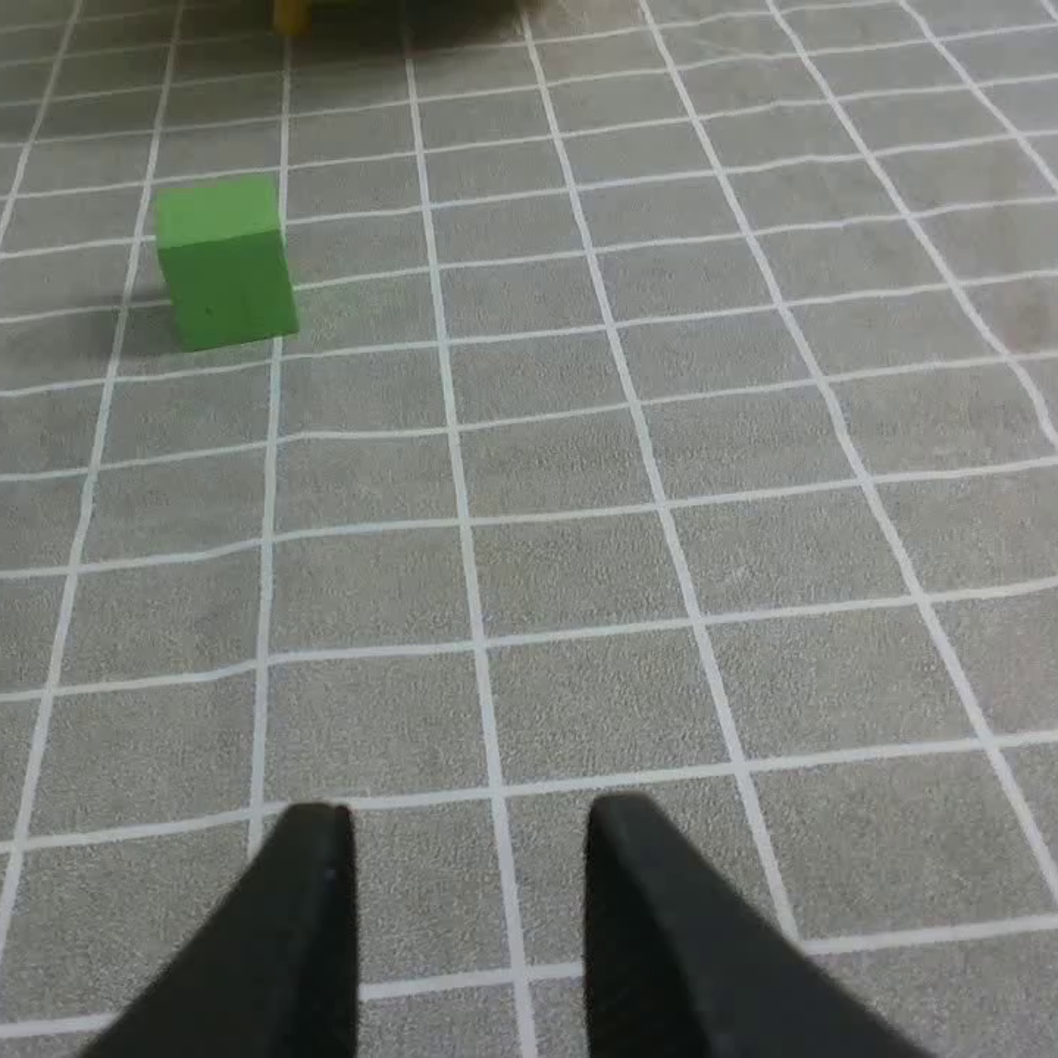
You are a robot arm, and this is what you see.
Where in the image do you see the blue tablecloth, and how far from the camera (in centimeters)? no blue tablecloth visible
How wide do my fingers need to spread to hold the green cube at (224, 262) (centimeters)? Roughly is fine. 4 cm
